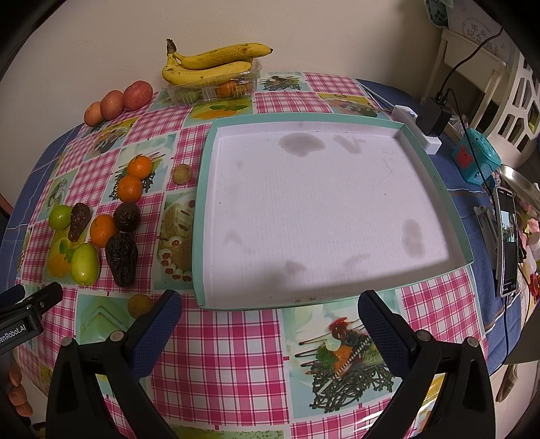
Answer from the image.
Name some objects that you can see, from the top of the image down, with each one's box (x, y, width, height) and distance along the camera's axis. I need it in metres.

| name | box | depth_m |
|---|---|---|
| yellow banana | [162, 39, 89, 48] | 0.268 |
| clear plastic container | [165, 58, 97, 47] | 0.312 |
| small orange | [216, 80, 31, 18] | 0.315 |
| red potato | [123, 81, 30, 30] | 0.329 |
| white power strip | [391, 105, 50, 50] | 0.283 |
| white shallow box | [193, 113, 279, 196] | 0.211 |
| small orange | [127, 155, 26, 25] | 0.224 |
| small orange | [117, 175, 26, 28] | 0.208 |
| small orange | [90, 214, 28, 34] | 0.179 |
| dark dried date | [105, 232, 33, 55] | 0.168 |

